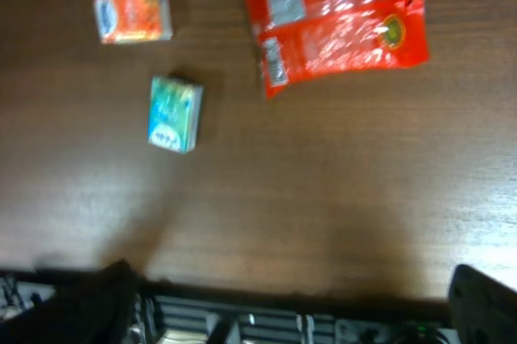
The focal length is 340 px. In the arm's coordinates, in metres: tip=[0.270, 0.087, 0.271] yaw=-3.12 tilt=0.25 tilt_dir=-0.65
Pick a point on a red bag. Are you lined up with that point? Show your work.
Red bag: pixel (337, 28)
Spot straight below the gripper: (344, 122)
Offset right in the image ≈ -0.008 m
Offset up in the image ≈ 0.092 m
Image right, in the arm's axes = (cos(yaw), sin(yaw)) = (cos(-3.12), sin(-3.12)) = (-1.000, -0.022)
Image up, in the arm's axes = (-sin(yaw), cos(yaw)) = (0.022, -1.000)
Move = offset right × image right + offset up × image up = -0.008 × (-1.000, -0.022) + 0.092 × (0.022, -1.000) = (0.010, -0.092) m
New position = tip + move = (0.270, 0.087) + (0.010, -0.092) = (0.280, -0.005) m
Length of the move = √(0.010² + (-0.092)²) = 0.093 m
Lined up (within 0.02 m)? 0.093 ≥ 0.02, so no
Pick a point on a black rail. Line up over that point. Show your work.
Black rail: pixel (294, 318)
Spot straight below the gripper: (344, 122)
Offset right in the image ≈ -0.052 m
Offset up in the image ≈ -0.259 m
Image right, in the arm's axes = (cos(yaw), sin(yaw)) = (cos(-3.12), sin(-3.12)) = (-1.000, -0.022)
Image up, in the arm's axes = (-sin(yaw), cos(yaw)) = (0.022, -1.000)
Move = offset right × image right + offset up × image up = -0.052 × (-1.000, -0.022) + (-0.259) × (0.022, -1.000) = (0.046, 0.260) m
New position = tip + move = (0.270, 0.087) + (0.046, 0.260) = (0.316, 0.347) m
Length of the move = √(0.046² + 0.260²) = 0.264 m
Lined up before moving (within 0.02 m)? 0.264 ≥ 0.02, so no
